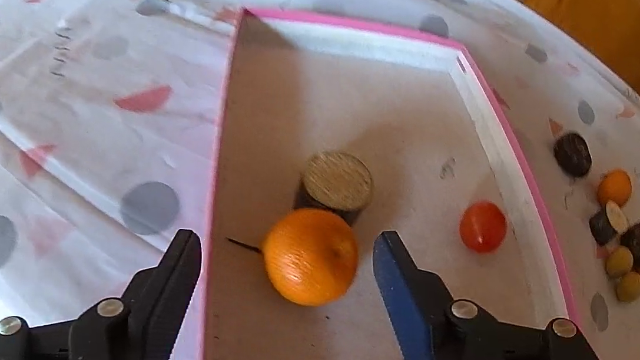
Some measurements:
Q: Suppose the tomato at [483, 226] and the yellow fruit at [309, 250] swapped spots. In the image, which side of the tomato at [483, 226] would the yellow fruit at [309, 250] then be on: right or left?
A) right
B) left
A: A
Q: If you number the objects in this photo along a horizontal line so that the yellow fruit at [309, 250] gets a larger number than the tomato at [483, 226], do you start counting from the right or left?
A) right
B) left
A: A
